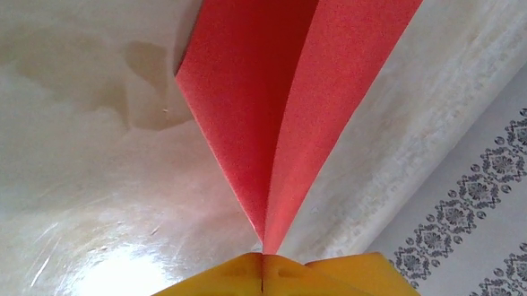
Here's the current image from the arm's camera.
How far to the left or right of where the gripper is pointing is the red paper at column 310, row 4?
0.5 inches right

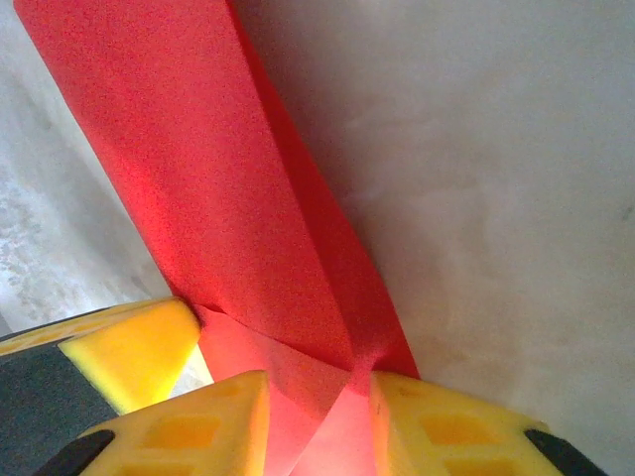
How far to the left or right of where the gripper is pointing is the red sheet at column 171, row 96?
1.4 inches left

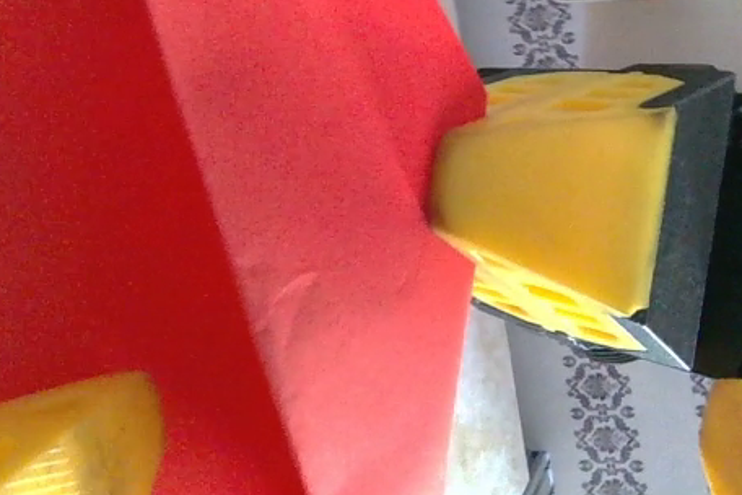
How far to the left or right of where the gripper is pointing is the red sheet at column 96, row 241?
1.8 inches left

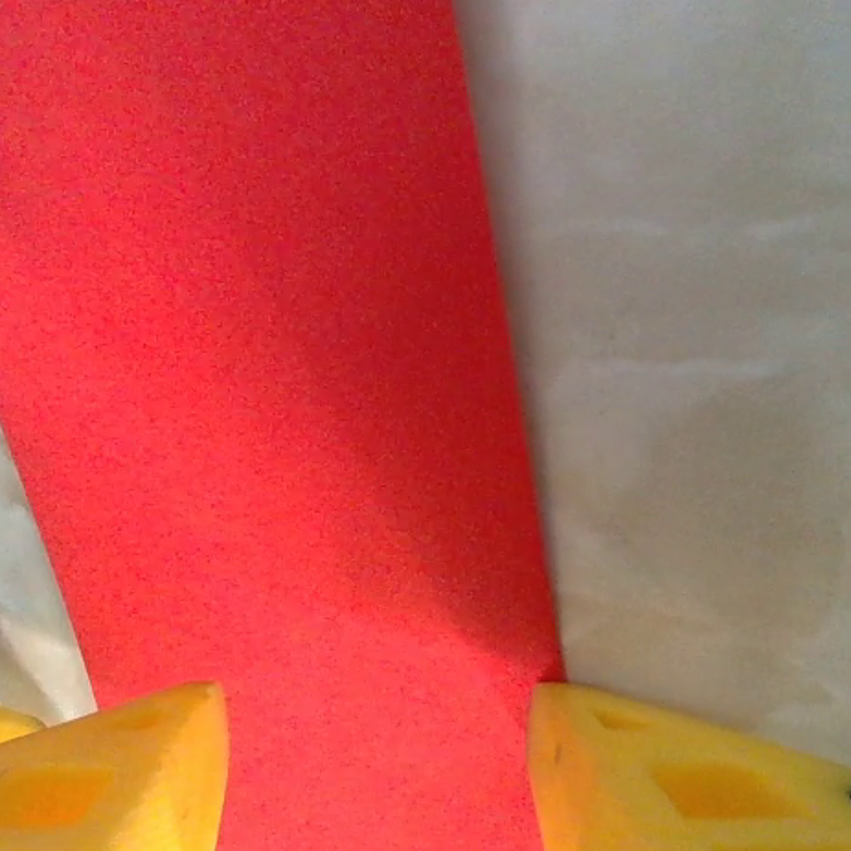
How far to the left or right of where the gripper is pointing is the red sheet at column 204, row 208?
0.9 inches left

